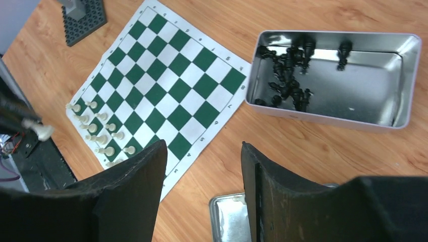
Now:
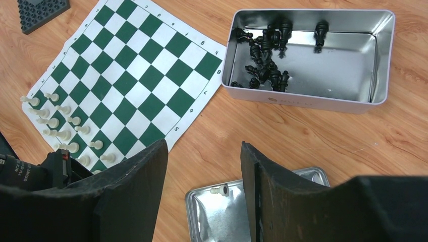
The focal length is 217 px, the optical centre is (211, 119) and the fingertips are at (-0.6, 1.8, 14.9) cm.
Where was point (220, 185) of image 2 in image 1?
[241, 194]
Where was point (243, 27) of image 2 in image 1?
[267, 45]
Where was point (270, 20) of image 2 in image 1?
[294, 39]
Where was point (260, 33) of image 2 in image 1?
[284, 51]
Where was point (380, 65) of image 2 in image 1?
[405, 85]
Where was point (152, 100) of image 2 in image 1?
[180, 111]
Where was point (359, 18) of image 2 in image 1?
[383, 39]
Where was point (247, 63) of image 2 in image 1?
[270, 79]
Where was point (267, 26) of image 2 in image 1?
[291, 45]
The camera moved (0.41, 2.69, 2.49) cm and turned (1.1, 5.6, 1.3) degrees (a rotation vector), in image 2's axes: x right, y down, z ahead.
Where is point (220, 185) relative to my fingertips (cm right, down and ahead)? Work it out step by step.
In image 1: (241, 194)
Lens distortion: small
Without the rotation = (241, 194) rotated by (-1.1, -5.6, -1.3) degrees = (221, 198)
Disparity in y = 198 - 185 = 13 px
Pixels from centre = 198 - 119 = 79 px
Depth = (focal length · move down - pixels from centre · move ahead) / disparity = (217 · 2.69 - 79 · 2.49) / 13 = (583.73 - 196.71) / 13 = 387.02 / 13 = 29.8 cm
Right of the camera = (x - centre x) · depth / focal length = (220 - 211) · 29.8 / 217 = 1.2 cm
Down from the camera = (y - centre y) · depth / focal length = (185 - 119) · 29.8 / 217 = 9.1 cm
From the fingertips = (right, down, depth) - fingertips = (1.2, 9.1, 29.8) - (-0.6, 1.8, 14.9) = (1.8, 7.3, 14.9) cm
If I closed now, would that point be between the fingertips? no
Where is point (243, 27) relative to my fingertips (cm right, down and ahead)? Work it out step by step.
In image 1: (267, 45)
Lens distortion: small
Without the rotation = (267, 45) rotated by (-1.1, -5.6, -1.3) degrees = (243, 50)
Disparity in y = 50 - 27 = 23 px
Pixels from centre = 50 - 119 = -69 px
Depth = (focal length · move down - pixels from centre · move ahead) / disparity = (217 · 2.69 - (-69) · 2.49) / 23 = (583.73 - (-171.81)) / 23 = 755.54 / 23 = 32.8 cm
Right of the camera = (x - centre x) · depth / focal length = (243 - 211) · 32.8 / 217 = 4.8 cm
Down from the camera = (y - centre y) · depth / focal length = (27 - 119) · 32.8 / 217 = -13.9 cm
From the fingertips = (right, down, depth) - fingertips = (4.8, -13.9, 32.8) - (-0.6, 1.8, 14.9) = (5.4, -15.7, 17.9) cm
If I closed now, would that point be between the fingertips? no
